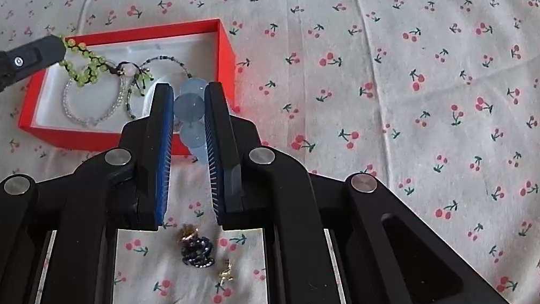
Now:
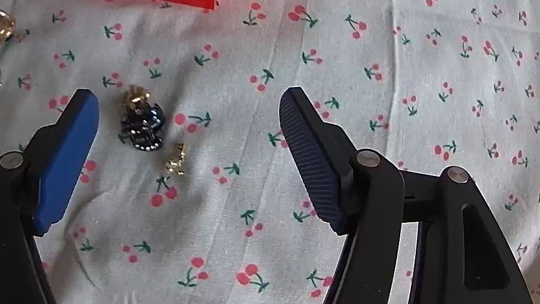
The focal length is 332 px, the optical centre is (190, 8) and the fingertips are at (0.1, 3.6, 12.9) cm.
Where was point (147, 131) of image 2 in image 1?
[201, 257]
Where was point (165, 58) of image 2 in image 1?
[204, 201]
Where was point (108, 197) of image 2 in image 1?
[183, 302]
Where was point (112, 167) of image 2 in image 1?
[182, 282]
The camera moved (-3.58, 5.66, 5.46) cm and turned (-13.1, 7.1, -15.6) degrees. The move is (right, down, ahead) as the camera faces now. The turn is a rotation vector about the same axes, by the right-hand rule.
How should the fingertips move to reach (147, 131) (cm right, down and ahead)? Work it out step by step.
Same point in image 1: (201, 257)
Lens distortion: too large to triangulate
Depth by eye ≈ 16.3 cm
Right of the camera ≈ -2.2 cm
Down from the camera ≈ 6.4 cm
From the fingertips = (right, down, depth) - fingertips = (-2.2, 6.4, 16.3) - (0.1, 3.6, 12.9) = (-2.3, 2.8, 3.4) cm
Between the fingers? no
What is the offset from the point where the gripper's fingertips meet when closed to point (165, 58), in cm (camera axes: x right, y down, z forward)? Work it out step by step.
Same point in image 1: (204, 201)
Lens distortion: too large to triangulate
Depth by eye ≈ 18.7 cm
Right of the camera = (x - centre x) · depth / focal length = (165 - 190) · 18.7 / 332 = -1.4 cm
Down from the camera = (y - centre y) · depth / focal length = (58 - 8) · 18.7 / 332 = 2.8 cm
From the fingertips = (right, down, depth) - fingertips = (-1.4, 2.8, 18.7) - (0.1, 3.6, 12.9) = (-1.5, -0.8, 5.8) cm
Between the fingers? no
